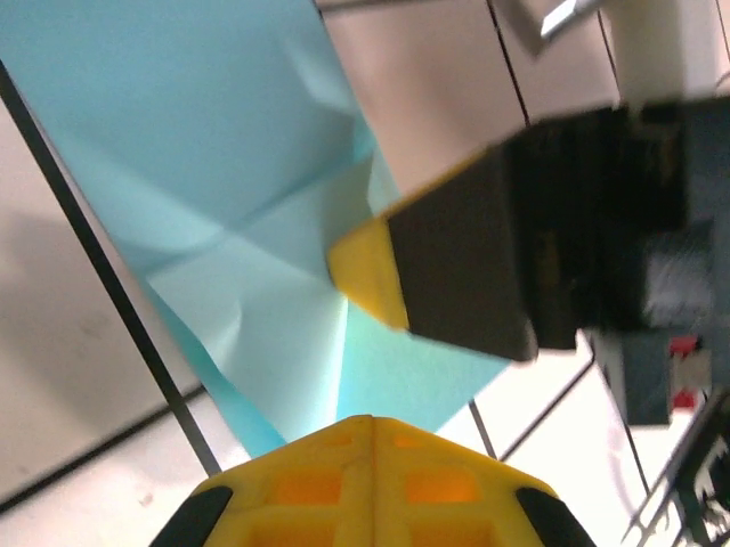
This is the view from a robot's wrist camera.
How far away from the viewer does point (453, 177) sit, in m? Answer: Roughly 0.113m from the viewpoint.
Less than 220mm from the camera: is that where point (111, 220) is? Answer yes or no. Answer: Yes.
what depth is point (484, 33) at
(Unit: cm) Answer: Close to 21.2cm.
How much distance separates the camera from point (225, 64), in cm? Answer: 14.2cm.
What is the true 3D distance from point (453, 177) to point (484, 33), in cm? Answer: About 13.8cm, straight-line.
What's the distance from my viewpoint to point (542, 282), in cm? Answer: 12.0cm or so.
